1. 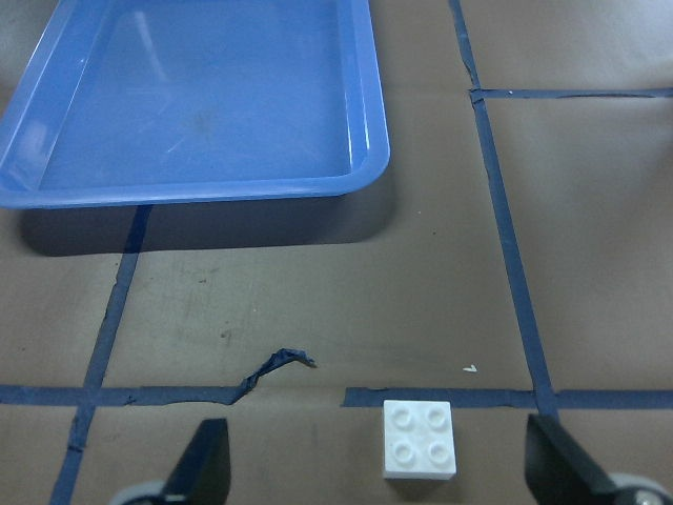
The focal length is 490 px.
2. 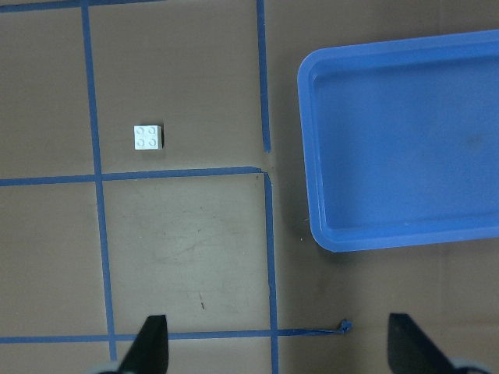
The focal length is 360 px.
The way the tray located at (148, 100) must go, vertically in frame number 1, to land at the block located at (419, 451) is down.
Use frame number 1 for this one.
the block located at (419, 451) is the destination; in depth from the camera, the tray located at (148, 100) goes closer
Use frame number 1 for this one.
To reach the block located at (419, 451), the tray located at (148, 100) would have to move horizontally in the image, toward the right.
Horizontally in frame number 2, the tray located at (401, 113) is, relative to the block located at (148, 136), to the right.
